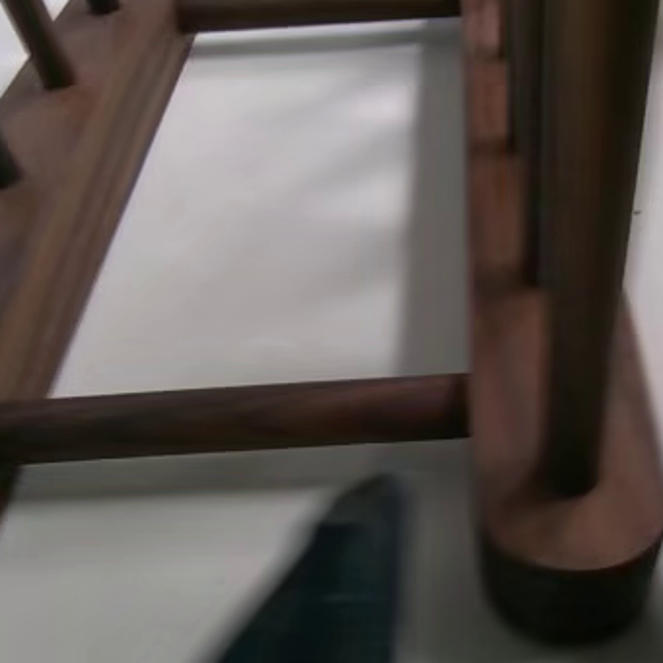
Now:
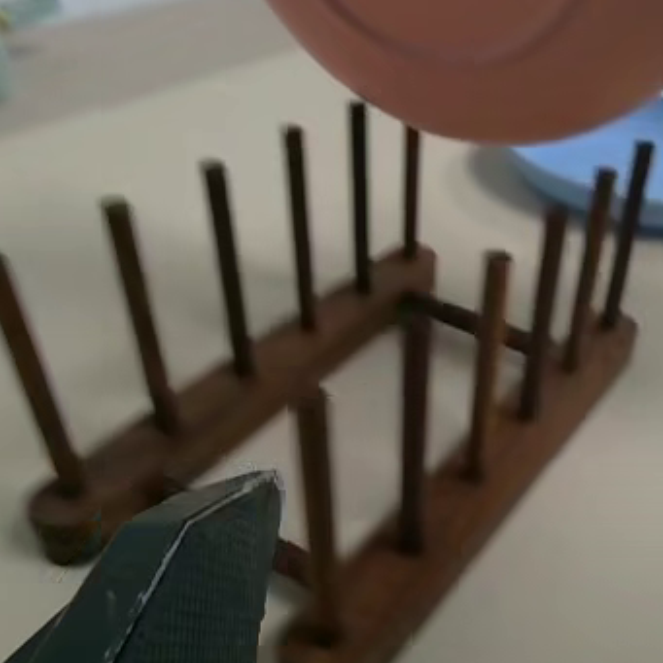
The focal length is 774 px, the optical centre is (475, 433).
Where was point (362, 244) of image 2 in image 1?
out of view
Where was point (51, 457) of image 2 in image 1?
out of view
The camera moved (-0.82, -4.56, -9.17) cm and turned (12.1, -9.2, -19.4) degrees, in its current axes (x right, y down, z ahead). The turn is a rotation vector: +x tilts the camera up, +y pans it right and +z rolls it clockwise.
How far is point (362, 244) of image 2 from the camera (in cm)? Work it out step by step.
Match in image 1: out of view, so can't triangulate
Depth ≈ 32.6 cm
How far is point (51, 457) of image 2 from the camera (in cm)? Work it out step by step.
Match in image 1: out of view, so can't triangulate
Depth ≈ 22.4 cm
